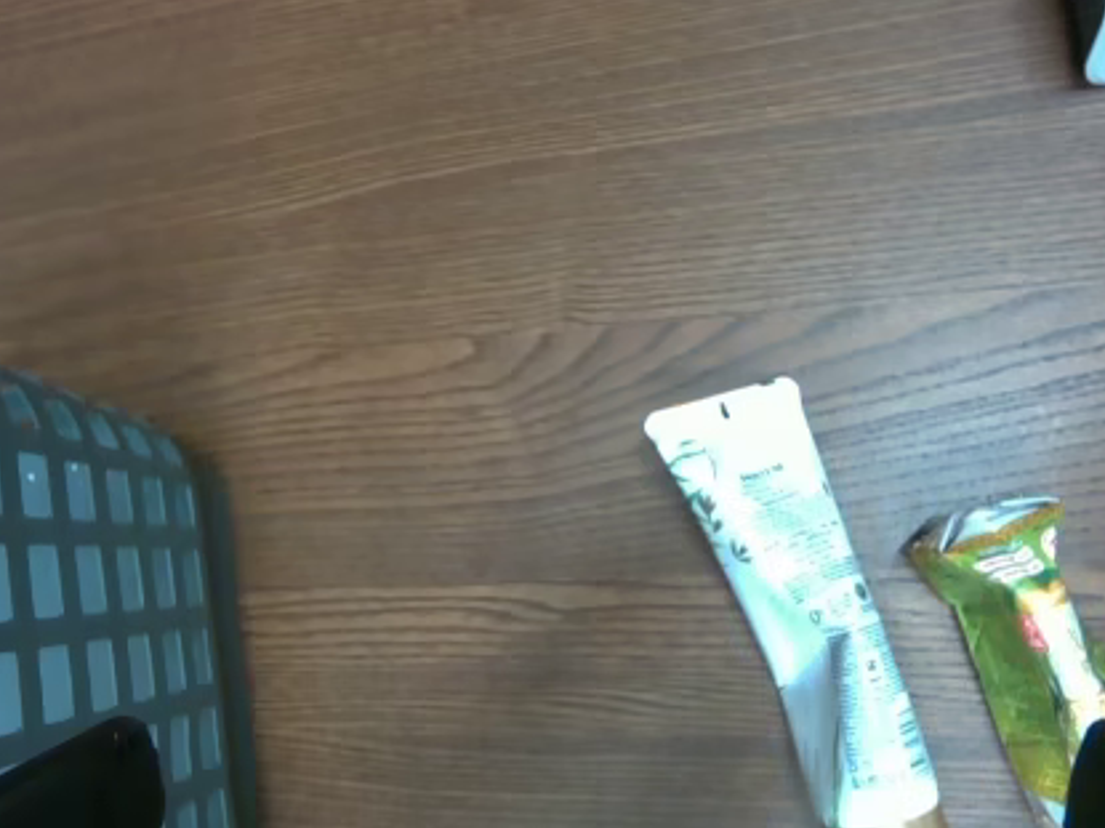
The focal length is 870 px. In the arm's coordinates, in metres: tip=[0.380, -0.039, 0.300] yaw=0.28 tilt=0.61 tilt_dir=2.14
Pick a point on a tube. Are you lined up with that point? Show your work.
Tube: pixel (736, 443)
Going straight down, the gripper lands at: (728, 622)
Error right in the picture ≈ 0.006 m
Error up in the picture ≈ 0.078 m
Picture right, in the arm's axes = (cos(yaw), sin(yaw)) = (cos(0.28), sin(0.28)) = (0.961, 0.276)
Picture up, in the arm's axes = (-sin(yaw), cos(yaw)) = (-0.276, 0.961)
Move = error right · picture right + error up · picture up = 0.006 · (0.961, 0.276) + 0.078 · (-0.276, 0.961) = (-0.016, 0.077) m
New position = tip + move = (0.380, -0.039) + (-0.016, 0.077) = (0.364, 0.038) m
Length of the move = √((-0.016)² + 0.077²) = 0.079 m
Lined up (within 0.02 m)? 0.079 ≥ 0.02, so no
